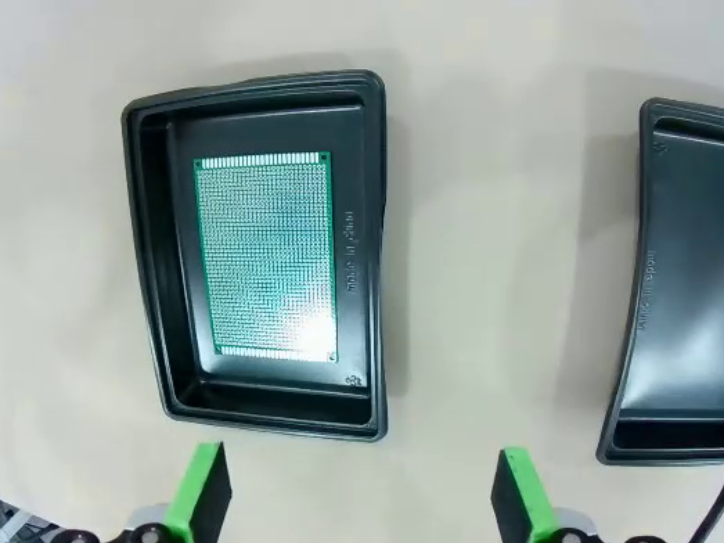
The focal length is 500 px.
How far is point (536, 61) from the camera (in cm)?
21.0
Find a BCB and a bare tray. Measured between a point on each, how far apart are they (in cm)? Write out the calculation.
BCB: at (267, 254), depth ≈ 27.3 cm
Bare tray: at (708, 286), depth ≈ 22.6 cm
Difference across the image ≈ 24.6 cm
Depth difference = 27.3 − 22.6 = 4.7 cm
Distance = √(difference across the image² + depth difference²) = √(24.6² + 4.7²) = 25.0 cm
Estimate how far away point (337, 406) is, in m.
0.28
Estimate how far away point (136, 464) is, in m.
0.36
